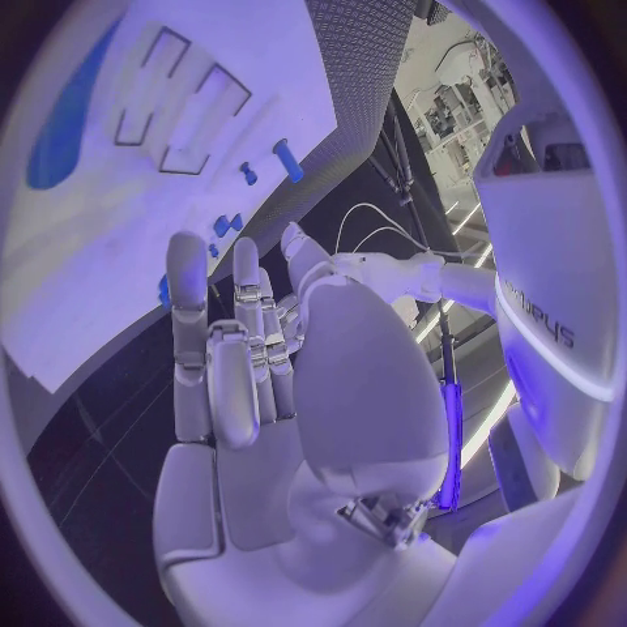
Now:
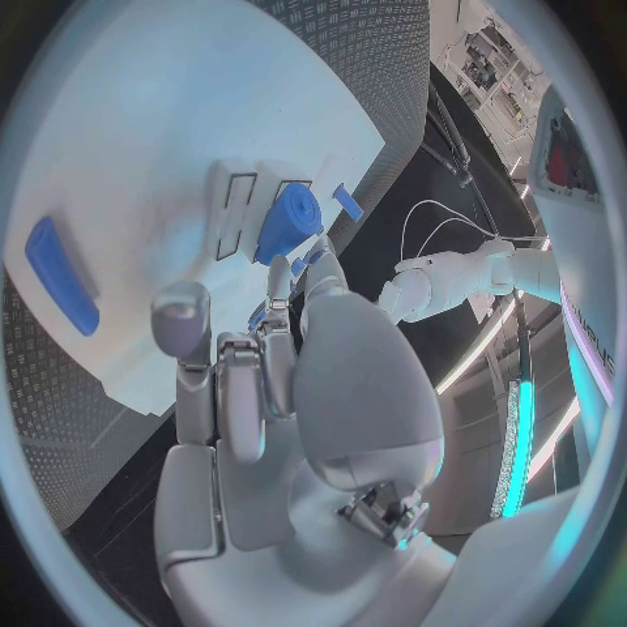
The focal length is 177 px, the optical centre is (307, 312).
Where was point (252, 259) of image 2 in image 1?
[160, 164]
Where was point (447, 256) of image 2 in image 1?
[381, 257]
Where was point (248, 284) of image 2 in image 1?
[158, 223]
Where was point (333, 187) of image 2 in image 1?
[274, 139]
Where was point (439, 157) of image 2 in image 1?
[384, 173]
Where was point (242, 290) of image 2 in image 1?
[149, 229]
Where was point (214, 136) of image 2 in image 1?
out of view
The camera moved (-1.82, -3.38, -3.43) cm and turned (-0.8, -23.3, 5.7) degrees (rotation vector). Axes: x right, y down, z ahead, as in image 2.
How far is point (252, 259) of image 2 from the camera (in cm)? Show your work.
Same point in image 1: (160, 164)
Lens distortion: too large to triangulate
Estimated depth ~ 14.2 cm
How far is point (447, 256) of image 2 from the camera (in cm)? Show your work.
Same point in image 1: (381, 257)
Lens distortion: too large to triangulate
Estimated depth ~ 32.9 cm
